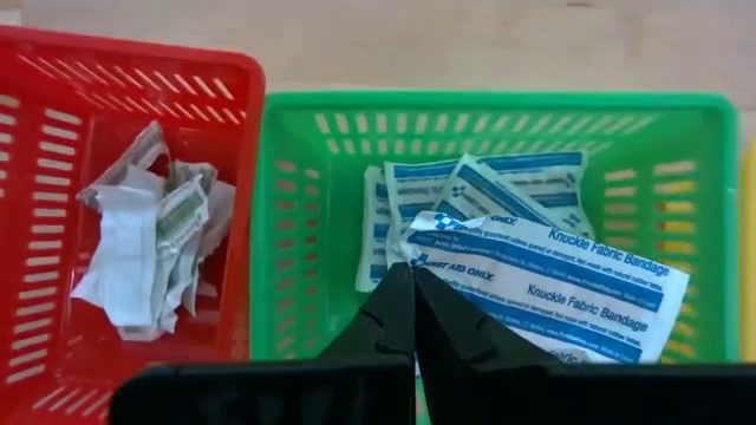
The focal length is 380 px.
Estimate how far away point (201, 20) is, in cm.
17.9
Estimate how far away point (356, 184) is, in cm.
17.3
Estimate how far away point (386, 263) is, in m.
0.17
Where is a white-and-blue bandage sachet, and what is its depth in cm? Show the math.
Location: (588, 299)
Endpoints: (403, 239), (671, 329)
Span in pixels = √((671 - 403)² + (329 - 239)²) = 283 px
Actual span ≈ 8.4 cm
Depth = focal length × actual span / span in pixels = 380 × 8.4 / 283 = 11.3 cm
